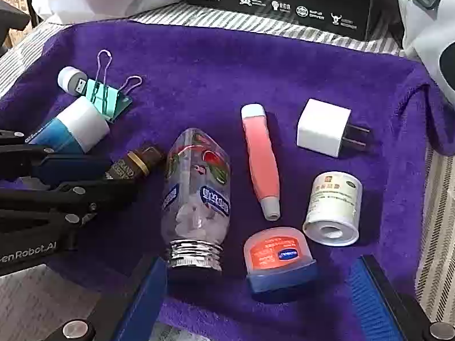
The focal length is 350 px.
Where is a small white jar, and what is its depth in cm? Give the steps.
Position in the image: (331, 208)
Edge pixels: (329, 245), (335, 171)
Apparent span = sqrt((335 - 329)^2 + (245 - 171)^2) = 74 px
Real span ≈ 4.0 cm
Distance from the camera = focal length * real span / apparent span = 350 * 4.0 / 74 = 18.9 cm
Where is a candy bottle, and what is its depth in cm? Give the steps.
Position in the image: (197, 193)
Edge pixels: (163, 197), (230, 204)
Apparent span = sqrt((230 - 163)^2 + (204 - 197)^2) = 67 px
Real span ≈ 3.6 cm
Distance from the camera = focal length * real span / apparent span = 350 * 3.6 / 67 = 18.8 cm
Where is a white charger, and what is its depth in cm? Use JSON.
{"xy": [325, 127], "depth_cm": 20.8}
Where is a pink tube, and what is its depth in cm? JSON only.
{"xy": [263, 158], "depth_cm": 21.3}
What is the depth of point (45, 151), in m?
0.189
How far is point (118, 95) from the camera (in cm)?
25.2
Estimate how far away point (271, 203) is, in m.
0.197
